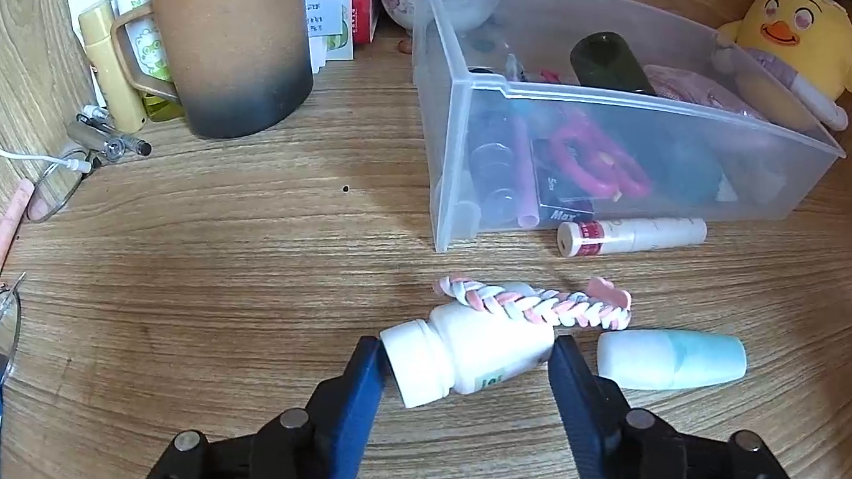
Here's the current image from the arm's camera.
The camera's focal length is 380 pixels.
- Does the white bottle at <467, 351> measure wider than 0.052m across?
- No
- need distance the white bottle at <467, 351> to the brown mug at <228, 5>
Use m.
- My estimate is 0.177m.
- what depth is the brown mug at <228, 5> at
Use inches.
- The depth is 4.8in.
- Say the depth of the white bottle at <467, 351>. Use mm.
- Close to 102mm.
